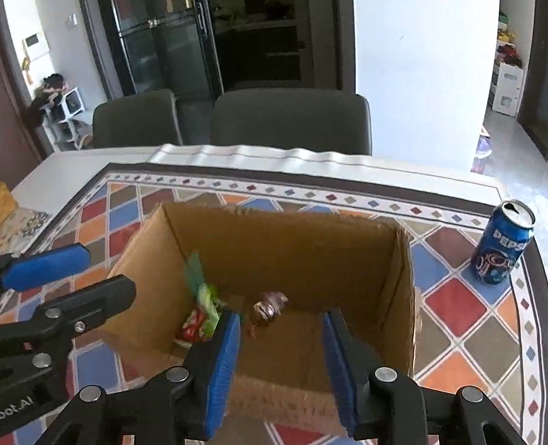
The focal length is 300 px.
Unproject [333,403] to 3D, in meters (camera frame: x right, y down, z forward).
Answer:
(0.031, 0.096, 0.135)

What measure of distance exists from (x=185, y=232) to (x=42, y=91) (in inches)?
87.05

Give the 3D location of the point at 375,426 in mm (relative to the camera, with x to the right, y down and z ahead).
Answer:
(26, 53, 61)

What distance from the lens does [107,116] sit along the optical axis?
85.9 cm

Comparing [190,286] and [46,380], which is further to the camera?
[190,286]

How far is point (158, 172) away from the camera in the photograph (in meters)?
0.64

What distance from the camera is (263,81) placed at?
10.258 ft

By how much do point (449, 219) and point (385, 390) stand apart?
0.45 m

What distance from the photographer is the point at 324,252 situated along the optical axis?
0.27m

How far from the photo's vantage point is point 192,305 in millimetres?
359

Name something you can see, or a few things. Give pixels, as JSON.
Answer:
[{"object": "open brown cardboard box", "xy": [401, 291]}]

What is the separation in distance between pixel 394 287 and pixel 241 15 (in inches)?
147.51

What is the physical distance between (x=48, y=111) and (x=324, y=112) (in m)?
2.10

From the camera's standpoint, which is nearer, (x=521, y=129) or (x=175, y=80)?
(x=175, y=80)

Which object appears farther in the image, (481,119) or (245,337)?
(481,119)

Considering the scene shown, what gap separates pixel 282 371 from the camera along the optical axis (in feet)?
0.94

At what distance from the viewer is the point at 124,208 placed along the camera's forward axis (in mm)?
556

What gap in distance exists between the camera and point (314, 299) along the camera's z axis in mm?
319
